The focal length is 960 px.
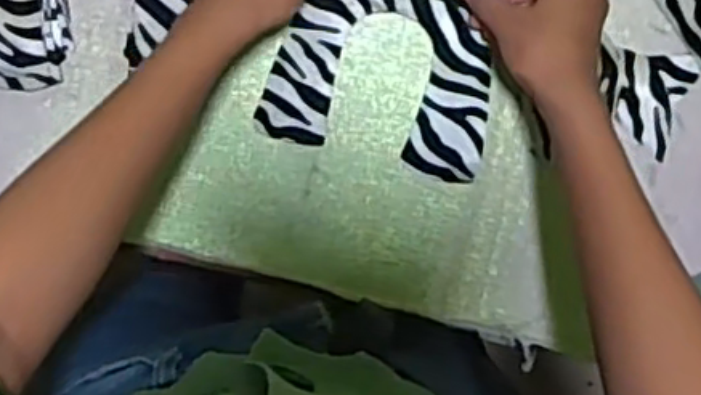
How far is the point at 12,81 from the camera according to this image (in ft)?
2.065

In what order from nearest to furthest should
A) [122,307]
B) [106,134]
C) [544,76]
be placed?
1. [106,134]
2. [544,76]
3. [122,307]

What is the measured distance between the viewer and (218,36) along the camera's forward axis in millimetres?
511

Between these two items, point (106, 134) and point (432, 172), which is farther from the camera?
point (432, 172)

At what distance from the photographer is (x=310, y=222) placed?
666 millimetres

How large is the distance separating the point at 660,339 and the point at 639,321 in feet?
0.043

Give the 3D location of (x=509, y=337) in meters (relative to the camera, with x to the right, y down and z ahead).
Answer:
(0.111, 0.098, 0.677)

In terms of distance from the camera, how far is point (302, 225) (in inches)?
26.22

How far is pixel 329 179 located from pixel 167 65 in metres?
0.197

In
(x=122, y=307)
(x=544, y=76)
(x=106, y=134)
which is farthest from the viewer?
(x=122, y=307)

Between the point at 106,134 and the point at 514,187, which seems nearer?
the point at 106,134

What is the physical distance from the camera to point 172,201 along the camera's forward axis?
66.2cm

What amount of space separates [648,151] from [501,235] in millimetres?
115

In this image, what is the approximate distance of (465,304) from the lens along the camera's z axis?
26.72 inches

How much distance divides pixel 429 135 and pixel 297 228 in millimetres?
111

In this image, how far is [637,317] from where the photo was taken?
479 millimetres

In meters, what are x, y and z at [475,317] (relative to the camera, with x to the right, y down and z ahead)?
(0.088, 0.084, 0.678)

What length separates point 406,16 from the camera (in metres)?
0.646

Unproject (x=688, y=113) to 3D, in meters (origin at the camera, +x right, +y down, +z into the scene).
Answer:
(0.232, -0.058, 0.667)

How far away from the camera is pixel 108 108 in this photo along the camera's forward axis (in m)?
0.475

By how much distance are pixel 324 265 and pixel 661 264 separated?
0.253 meters

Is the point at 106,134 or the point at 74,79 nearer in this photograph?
the point at 106,134

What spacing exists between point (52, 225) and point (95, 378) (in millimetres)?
113
